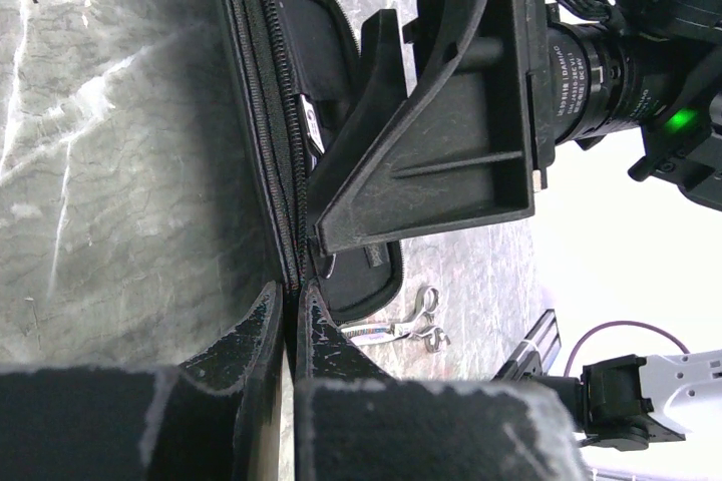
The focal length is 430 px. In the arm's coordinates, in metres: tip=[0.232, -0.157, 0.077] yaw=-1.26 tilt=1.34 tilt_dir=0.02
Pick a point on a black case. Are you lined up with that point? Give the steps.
Black case: pixel (272, 75)
Where the gripper would land if it went straight down: (180, 311)
Offset right in the image ≈ 0.023 m
Offset up in the image ≈ 0.126 m
Image right, in the arm's axes = (cos(yaw), sin(yaw)) = (cos(-1.26), sin(-1.26)) = (0.306, -0.952)
Image up, in the arm's axes = (-sin(yaw), cos(yaw)) = (0.952, 0.306)
Move = offset right * image right + offset up * image up = 0.023 * (0.306, -0.952) + 0.126 * (0.952, 0.306) = (0.127, 0.017) m
Goal = tip + move = (0.232, -0.157) + (0.127, 0.017) = (0.359, -0.140) m
Distance to move = sqrt(0.127^2 + 0.017^2) = 0.128 m
Lined up (within 0.02 m)? 0.128 >= 0.02, so no
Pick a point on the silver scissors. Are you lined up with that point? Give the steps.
Silver scissors: pixel (366, 335)
Where the gripper would land if it went straight down: (180, 311)
Offset right in the image ≈ 0.148 m
Offset up in the image ≈ 0.003 m
Image right, in the arm's axes = (cos(yaw), sin(yaw)) = (cos(-1.26), sin(-1.26)) = (0.306, -0.952)
Image up, in the arm's axes = (-sin(yaw), cos(yaw)) = (0.952, 0.306)
Move = offset right * image right + offset up * image up = 0.148 * (0.306, -0.952) + 0.003 * (0.952, 0.306) = (0.048, -0.140) m
Goal = tip + move = (0.232, -0.157) + (0.048, -0.140) = (0.280, -0.297) m
Distance to move = sqrt(0.048^2 + (-0.140)^2) = 0.148 m
Lined up (within 0.02 m)? 0.148 >= 0.02, so no
